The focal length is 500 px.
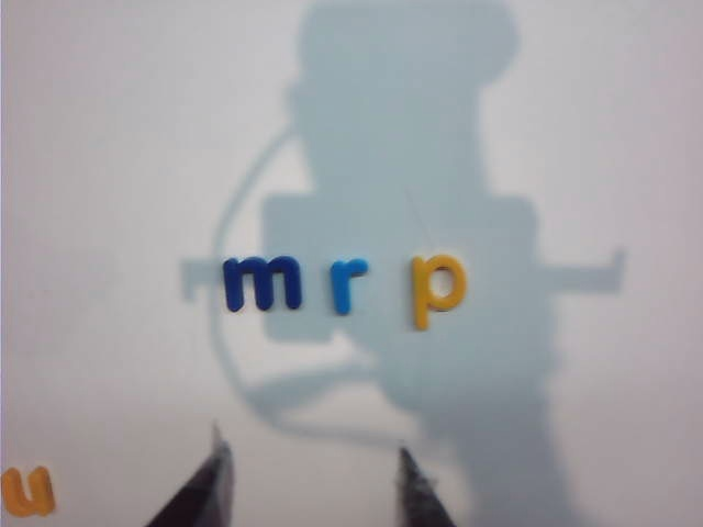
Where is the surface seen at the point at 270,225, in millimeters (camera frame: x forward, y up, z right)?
(220, 16, -38)

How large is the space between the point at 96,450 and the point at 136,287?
0.283 ft

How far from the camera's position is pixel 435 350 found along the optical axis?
0.23 metres

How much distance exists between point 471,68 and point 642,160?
0.263 ft

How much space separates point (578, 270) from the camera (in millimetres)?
217

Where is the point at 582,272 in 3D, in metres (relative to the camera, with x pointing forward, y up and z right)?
(0.217, -0.005, 0.097)

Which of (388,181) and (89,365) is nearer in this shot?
(388,181)

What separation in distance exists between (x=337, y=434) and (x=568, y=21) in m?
0.20

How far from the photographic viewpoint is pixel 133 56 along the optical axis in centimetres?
21.1

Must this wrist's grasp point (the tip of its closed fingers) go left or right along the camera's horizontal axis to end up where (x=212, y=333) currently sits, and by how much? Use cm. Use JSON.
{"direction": "left", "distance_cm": 5.8}

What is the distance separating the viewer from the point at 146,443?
0.794 ft

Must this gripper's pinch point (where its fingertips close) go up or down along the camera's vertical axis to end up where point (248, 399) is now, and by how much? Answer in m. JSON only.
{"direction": "down", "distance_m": 0.027}

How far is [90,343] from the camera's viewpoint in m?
0.23

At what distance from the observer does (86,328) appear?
0.765ft

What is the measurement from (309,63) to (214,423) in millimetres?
169

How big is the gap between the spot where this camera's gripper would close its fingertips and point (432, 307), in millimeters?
134

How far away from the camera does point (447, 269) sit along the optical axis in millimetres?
219

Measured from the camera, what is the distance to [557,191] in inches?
8.33

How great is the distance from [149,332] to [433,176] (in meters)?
0.15

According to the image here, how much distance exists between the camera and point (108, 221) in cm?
22.4

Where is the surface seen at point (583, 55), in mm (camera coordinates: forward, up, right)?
(201, 83, 91)

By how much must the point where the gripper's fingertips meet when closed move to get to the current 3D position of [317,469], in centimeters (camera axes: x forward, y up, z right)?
(14.4, -6.2, -1.0)

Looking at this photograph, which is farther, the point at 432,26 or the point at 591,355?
the point at 591,355

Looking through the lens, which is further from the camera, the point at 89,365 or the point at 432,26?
the point at 89,365

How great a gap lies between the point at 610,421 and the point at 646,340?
40mm
